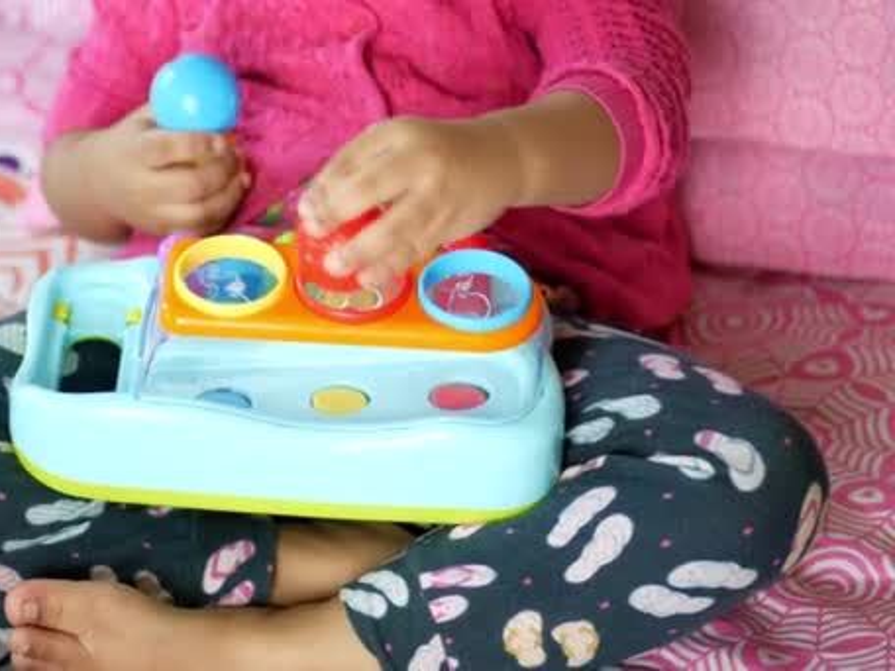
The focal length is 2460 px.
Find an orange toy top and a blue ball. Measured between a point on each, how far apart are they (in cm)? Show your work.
Orange toy top: at (303, 318), depth ≈ 121.0 cm
Blue ball: at (195, 95), depth ≈ 127.4 cm
Difference in the image plane ≈ 12.9 cm
Depth difference = 127.4 - 121.0 = 6.4 cm
Distance = √(difference in the image plane² + depth difference²) = √(12.9² + 6.4²) = 14.4 cm
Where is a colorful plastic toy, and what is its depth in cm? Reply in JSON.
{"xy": [293, 389], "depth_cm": 121.4}
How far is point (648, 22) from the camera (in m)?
1.35
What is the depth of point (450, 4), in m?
1.38
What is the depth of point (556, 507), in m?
1.22
